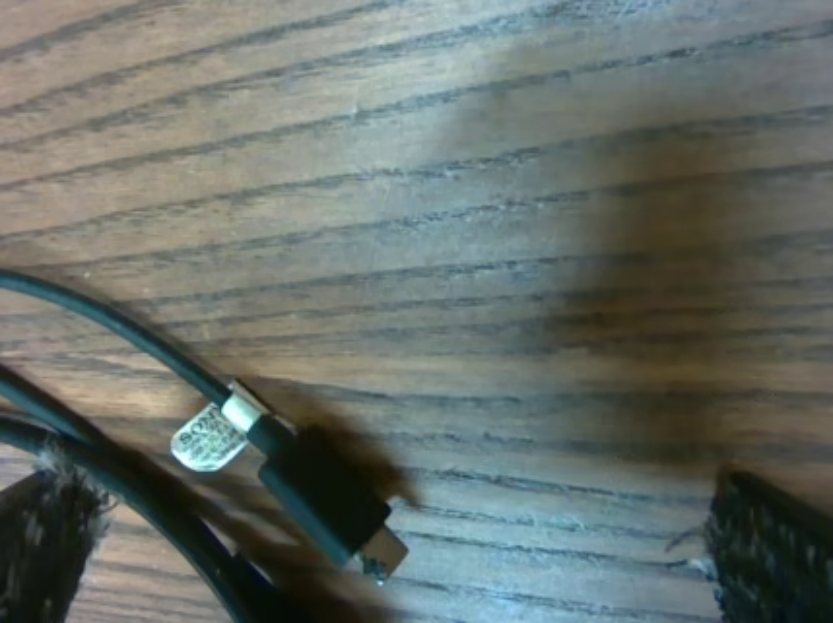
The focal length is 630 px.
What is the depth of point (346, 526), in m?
0.103
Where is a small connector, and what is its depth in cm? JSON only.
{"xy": [334, 507], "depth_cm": 10.5}
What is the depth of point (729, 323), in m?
0.092
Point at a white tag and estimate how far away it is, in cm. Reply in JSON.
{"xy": [206, 441], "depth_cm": 11.7}
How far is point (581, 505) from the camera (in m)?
0.103
